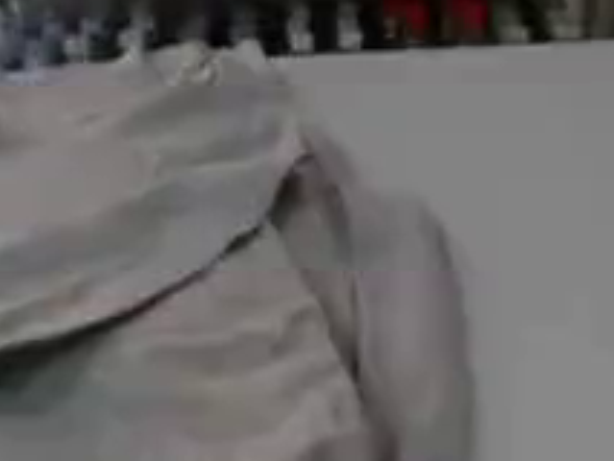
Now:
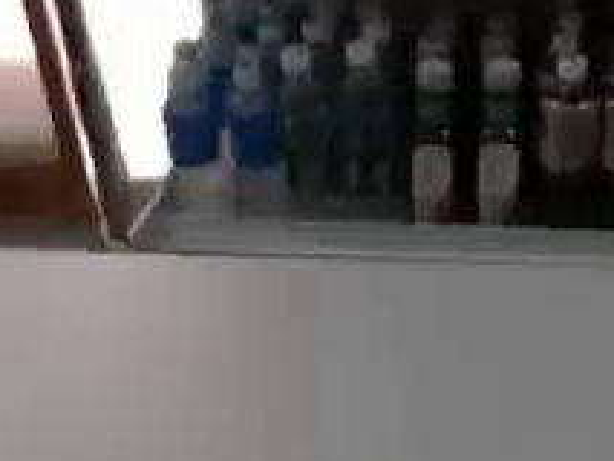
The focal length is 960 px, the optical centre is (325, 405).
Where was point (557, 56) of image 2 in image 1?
[290, 33]
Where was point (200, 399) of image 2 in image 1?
[35, 122]
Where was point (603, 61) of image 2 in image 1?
[326, 36]
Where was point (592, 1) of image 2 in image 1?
out of view
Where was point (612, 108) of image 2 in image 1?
hidden
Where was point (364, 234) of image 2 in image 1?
hidden
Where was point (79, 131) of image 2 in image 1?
out of view
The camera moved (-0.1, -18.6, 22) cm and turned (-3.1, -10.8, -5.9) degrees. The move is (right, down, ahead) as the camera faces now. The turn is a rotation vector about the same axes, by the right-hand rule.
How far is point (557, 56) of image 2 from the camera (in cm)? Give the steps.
Same point in image 1: (290, 33)
Lens distortion: small
Corrected for the turn = (290, 33) rotated by (3.1, 10.8, 5.9) degrees = (516, -26)
Disparity in y = -26 - 56 = -82 px
Pixels from centre = -26 - 405 = -431 px
Depth = (focal length * move down - pixels from centre * move ahead) / disparity = (960 * (-18.6) - (-431) * 22) / (-82) = (-17856 - (-9482)) / (-82) = -8374 / (-82) = 102.1 cm
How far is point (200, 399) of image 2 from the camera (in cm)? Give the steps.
Same point in image 1: (35, 122)
Lens distortion: small
Corrected for the turn = (35, 122) rotated by (3.1, 10.8, 5.9) degrees = (253, 57)
Disparity in y = 57 - 399 = -342 px
Pixels from centre = 57 - 405 = -348 px
Depth = (focal length * move down - pixels from centre * move ahead) / disparity = (960 * (-18.6) - (-348) * 22) / (-342) = (-17856 - (-7656)) / (-342) = -10200 / (-342) = 29.8 cm
